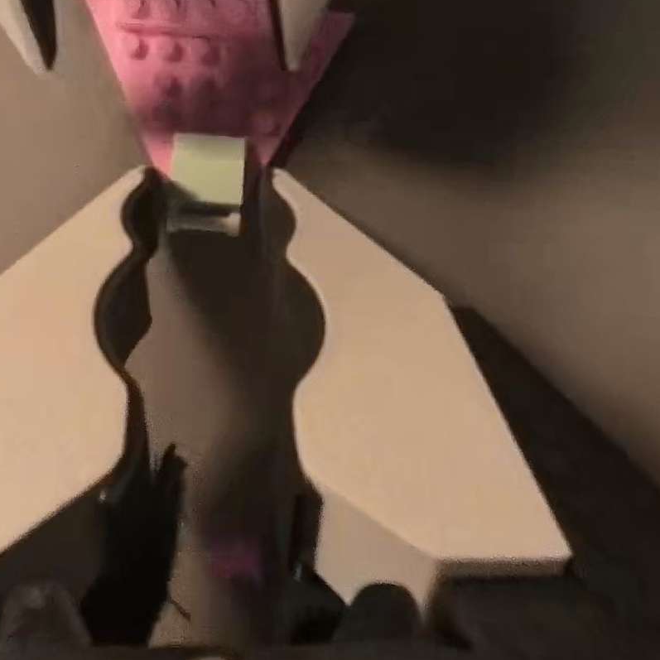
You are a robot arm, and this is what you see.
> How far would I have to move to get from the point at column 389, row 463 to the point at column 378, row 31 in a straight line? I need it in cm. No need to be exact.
12
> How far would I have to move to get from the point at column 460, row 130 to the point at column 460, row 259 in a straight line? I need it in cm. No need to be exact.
3
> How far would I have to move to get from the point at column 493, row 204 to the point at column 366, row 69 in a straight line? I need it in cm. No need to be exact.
4
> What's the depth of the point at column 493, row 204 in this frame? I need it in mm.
162
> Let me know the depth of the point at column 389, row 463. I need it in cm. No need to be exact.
8
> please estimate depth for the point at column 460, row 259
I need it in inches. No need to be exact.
6
